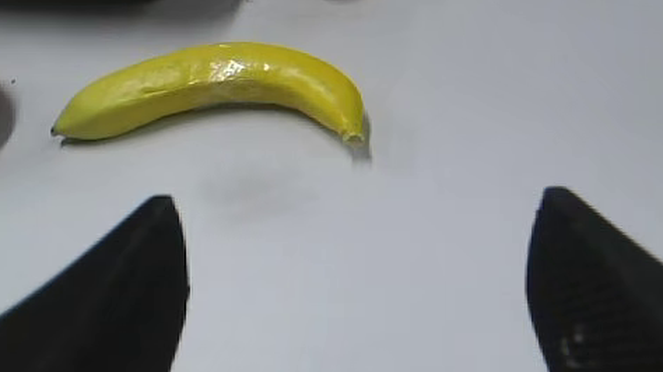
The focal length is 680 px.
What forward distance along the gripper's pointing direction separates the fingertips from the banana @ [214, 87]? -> 29 centimeters
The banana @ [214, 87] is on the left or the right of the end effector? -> left
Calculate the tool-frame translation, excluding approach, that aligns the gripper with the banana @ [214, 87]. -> 9 centimeters to the left, 9 centimeters down
